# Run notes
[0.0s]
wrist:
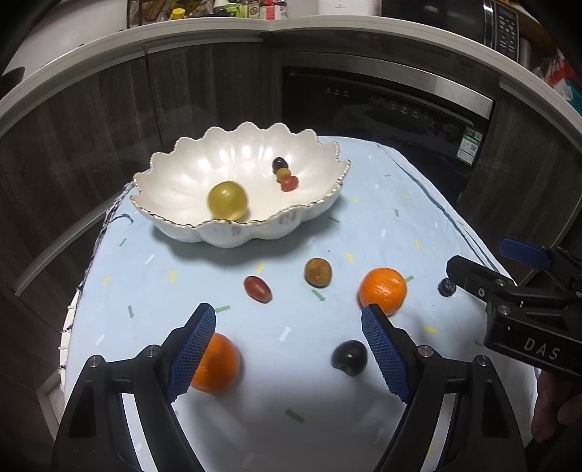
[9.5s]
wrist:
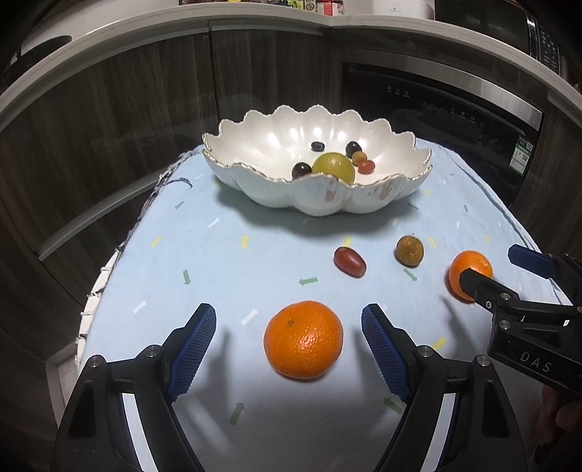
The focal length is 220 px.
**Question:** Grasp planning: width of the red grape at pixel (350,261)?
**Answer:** approximately 2.0 cm

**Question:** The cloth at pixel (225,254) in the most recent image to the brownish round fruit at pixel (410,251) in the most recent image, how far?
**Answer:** approximately 16.2 cm

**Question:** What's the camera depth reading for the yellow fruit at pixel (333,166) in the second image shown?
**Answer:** approximately 21.6 cm

